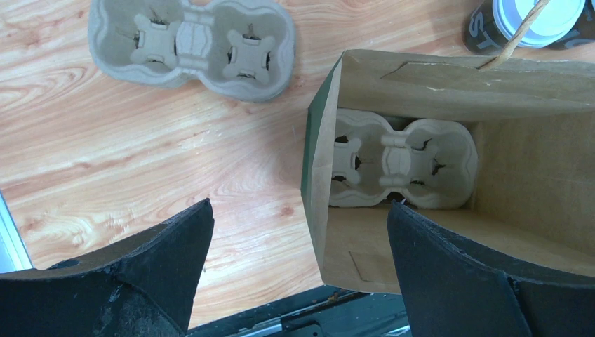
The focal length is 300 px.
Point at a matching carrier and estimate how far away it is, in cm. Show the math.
Pixel: (189, 42)
Endpoints: (90, 51), (295, 51)
Span in pixels = 295 - 90 = 205 px
Actual span: about 21.3 cm
Depth = focal length * actual span / span in pixels = 300 * 21.3 / 205 = 31.2 cm
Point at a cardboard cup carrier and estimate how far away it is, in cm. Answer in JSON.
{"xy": [400, 165], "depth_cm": 36.6}
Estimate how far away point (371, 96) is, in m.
0.257
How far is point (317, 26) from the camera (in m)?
0.395
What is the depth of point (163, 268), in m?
0.094
